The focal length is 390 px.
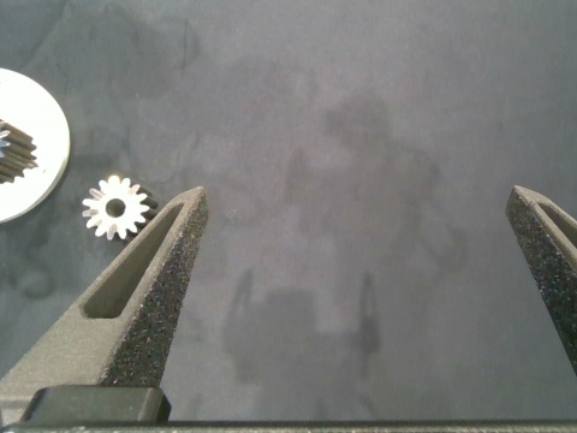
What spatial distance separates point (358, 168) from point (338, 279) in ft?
0.340

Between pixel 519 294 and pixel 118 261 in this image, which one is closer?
pixel 118 261

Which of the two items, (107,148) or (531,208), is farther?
(107,148)

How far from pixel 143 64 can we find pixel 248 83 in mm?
98

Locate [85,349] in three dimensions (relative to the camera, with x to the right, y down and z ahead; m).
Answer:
(-0.036, 0.024, 0.074)

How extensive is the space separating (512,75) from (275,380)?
371mm

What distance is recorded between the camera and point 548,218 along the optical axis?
101 millimetres

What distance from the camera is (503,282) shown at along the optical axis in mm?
344

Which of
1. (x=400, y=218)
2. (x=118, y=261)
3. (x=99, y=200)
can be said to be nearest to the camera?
(x=118, y=261)

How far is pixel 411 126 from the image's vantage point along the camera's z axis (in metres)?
0.366

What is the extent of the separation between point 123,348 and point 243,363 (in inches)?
10.85

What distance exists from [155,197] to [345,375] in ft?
0.743

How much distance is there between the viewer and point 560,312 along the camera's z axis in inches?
3.61

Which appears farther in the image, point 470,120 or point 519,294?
point 470,120

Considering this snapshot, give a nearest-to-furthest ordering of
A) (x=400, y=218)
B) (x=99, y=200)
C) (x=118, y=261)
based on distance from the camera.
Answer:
(x=118, y=261), (x=99, y=200), (x=400, y=218)

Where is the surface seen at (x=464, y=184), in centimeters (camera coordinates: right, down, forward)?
(16.8, -3.0, 35.8)

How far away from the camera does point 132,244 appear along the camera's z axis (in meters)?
0.101

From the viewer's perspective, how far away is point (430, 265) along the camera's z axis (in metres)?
0.346

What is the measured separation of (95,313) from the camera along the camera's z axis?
8.4 cm

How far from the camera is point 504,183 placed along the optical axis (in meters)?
0.358

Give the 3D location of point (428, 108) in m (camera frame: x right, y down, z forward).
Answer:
(0.137, -0.105, 0.369)

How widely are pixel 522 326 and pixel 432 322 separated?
8.5 centimetres

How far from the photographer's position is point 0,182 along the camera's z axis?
30.6cm
